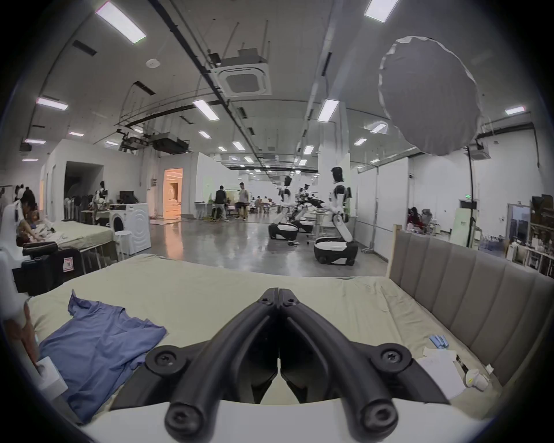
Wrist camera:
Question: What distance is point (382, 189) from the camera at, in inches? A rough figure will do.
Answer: approximately 109 in

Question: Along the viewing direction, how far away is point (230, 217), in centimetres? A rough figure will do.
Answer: approximately 730 cm

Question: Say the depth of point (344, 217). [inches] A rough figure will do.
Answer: approximately 100 in

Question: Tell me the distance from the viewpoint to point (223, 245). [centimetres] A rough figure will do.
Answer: approximately 335 cm

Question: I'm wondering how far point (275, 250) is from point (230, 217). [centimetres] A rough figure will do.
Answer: approximately 464 cm

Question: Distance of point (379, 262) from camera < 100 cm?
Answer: nope

